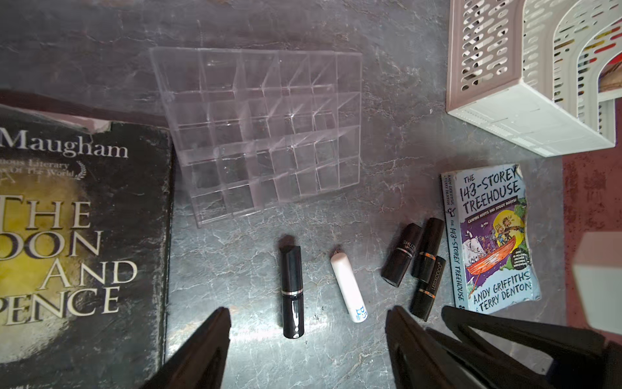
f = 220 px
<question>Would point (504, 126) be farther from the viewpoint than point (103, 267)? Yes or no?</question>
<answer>Yes.</answer>
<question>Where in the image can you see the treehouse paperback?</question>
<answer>(489, 236)</answer>
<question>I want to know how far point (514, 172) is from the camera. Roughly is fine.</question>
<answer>It's roughly 335 mm from the lens.</answer>
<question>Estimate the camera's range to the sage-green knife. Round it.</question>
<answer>The camera can't see the sage-green knife from here.</answer>
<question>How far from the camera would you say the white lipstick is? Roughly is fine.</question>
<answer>That's 232 mm.</answer>
